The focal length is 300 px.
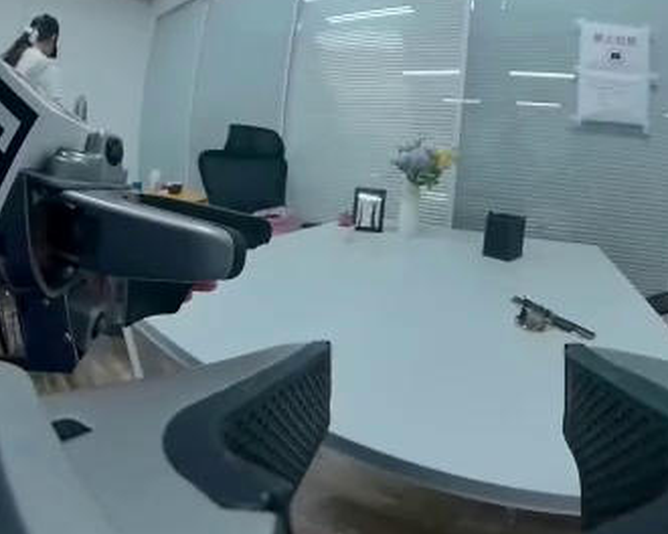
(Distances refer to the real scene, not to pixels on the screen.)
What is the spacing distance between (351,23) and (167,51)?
219.6 cm

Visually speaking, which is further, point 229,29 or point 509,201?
point 229,29

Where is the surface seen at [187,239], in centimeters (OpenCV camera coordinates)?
(-6.3, -1.0, 13.4)

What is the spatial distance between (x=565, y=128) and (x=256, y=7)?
2.170m

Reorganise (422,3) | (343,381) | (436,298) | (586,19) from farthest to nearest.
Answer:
(422,3) → (586,19) → (436,298) → (343,381)

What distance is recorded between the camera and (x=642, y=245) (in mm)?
859

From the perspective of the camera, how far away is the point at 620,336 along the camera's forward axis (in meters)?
0.343

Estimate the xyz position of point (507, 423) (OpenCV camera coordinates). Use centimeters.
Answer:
(15.7, 16.4, 26.4)

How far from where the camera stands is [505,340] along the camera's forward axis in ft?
1.307

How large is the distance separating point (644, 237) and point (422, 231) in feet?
3.200

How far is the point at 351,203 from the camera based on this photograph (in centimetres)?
163.6

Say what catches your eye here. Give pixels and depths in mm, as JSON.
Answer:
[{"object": "clip", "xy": [543, 318], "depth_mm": 403}]

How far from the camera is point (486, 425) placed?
268 mm

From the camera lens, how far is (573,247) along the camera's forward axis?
820 mm

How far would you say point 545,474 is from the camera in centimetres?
20.0

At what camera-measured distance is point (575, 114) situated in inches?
34.49

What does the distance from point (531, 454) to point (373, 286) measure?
42.8 centimetres

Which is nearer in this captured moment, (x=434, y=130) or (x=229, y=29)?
(x=434, y=130)
